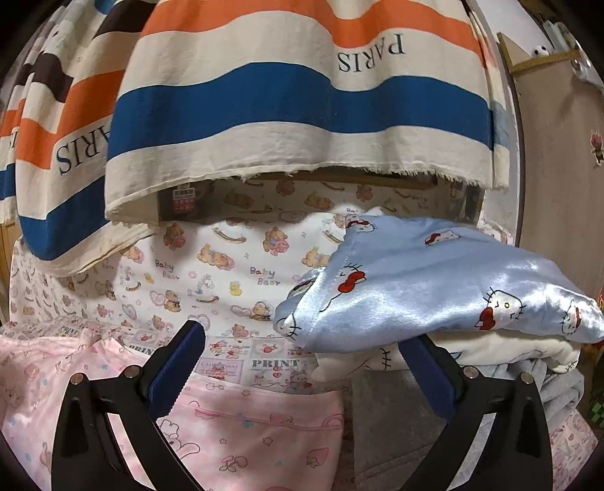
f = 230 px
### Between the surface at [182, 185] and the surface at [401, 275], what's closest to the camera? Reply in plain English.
In this photo, of the surface at [182, 185] and the surface at [401, 275], the one closer to the camera is the surface at [401, 275].

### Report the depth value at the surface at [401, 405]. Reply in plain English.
The surface at [401, 405] sits 12.3 cm from the camera.

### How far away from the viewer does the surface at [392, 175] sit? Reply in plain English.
Seen from the camera, the surface at [392, 175] lies at a depth of 37.5 cm.

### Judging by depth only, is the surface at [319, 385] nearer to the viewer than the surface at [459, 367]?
No

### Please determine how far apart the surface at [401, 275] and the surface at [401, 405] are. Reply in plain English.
Going straight from the surface at [401, 275] to the surface at [401, 405] covers 9.3 cm.

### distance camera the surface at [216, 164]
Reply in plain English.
The distance from the camera to the surface at [216, 164] is 19.5 cm.

